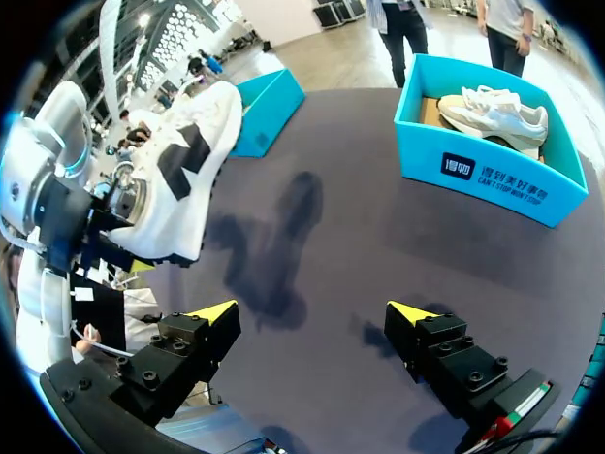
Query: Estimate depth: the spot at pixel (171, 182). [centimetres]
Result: 19.6
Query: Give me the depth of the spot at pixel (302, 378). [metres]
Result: 0.302
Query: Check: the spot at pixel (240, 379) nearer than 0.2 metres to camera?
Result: nope
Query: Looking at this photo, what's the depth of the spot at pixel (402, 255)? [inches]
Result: 12.3
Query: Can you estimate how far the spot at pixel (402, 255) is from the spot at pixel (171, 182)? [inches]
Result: 13.9
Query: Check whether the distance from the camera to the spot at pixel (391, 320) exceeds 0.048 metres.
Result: yep
